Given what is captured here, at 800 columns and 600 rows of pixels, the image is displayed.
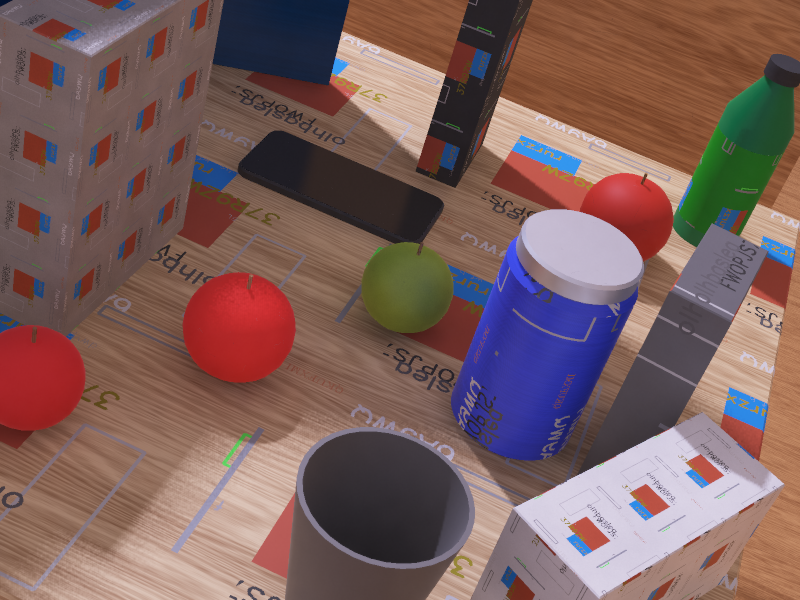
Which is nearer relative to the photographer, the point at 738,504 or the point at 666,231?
the point at 738,504

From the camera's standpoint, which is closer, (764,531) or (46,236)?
(46,236)

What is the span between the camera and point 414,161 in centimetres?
104.9

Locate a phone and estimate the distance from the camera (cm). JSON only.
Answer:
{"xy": [341, 188], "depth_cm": 97.4}

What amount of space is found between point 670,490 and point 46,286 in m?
0.391

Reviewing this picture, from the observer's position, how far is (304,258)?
90.5 cm

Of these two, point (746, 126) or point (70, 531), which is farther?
point (746, 126)

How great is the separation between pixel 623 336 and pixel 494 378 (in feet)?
0.668

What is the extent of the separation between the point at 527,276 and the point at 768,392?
0.297 metres

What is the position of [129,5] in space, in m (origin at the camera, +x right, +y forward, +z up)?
(-0.155, 0.701, 0.169)

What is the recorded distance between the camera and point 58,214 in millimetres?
717

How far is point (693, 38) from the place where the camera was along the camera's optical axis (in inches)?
55.37

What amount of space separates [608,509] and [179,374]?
0.290 m

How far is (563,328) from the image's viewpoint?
0.721m

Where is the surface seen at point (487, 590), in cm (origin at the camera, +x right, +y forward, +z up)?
(4.8, 66.6, -15.8)

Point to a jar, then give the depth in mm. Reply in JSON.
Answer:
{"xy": [546, 333], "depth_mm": 726}

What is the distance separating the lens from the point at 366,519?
668 mm

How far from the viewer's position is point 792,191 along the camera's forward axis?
9.389ft

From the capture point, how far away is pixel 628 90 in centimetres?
146.7
